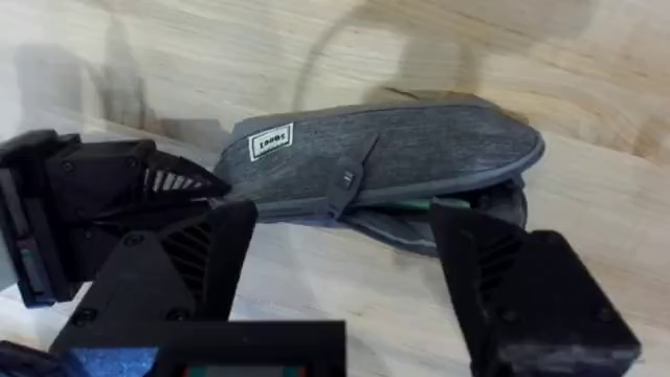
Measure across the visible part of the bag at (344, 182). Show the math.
Actual span ≈ 19.1 cm
Edge pixels: (231, 189), (521, 173)
Span in pixels = √((521 − 231)² + (189 − 173)²) = 290 px
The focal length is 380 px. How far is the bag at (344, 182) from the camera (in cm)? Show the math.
Distance = focal length × actual span / span in pixels = 380 × 19.1 / 290 = 25.0 cm
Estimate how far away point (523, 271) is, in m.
0.123
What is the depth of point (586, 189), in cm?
30.7
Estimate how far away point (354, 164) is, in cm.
24.6
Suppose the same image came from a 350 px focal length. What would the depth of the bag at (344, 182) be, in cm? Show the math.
Distance = focal length × actual span / span in pixels = 350 × 19.1 / 290 = 23.1 cm
